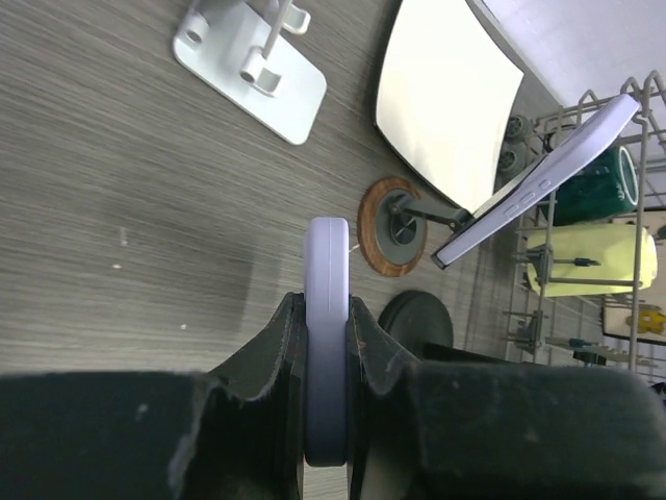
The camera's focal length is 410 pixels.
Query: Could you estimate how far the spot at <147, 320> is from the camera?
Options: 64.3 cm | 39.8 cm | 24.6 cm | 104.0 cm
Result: 24.6 cm
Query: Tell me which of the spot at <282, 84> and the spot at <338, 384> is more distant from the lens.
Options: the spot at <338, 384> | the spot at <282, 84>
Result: the spot at <282, 84>
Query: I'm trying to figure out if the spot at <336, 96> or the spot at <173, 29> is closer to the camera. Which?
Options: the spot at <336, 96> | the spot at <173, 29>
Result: the spot at <173, 29>
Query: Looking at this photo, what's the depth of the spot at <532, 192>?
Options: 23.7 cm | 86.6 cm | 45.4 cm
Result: 23.7 cm
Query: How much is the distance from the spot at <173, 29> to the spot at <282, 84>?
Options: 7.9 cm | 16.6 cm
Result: 7.9 cm
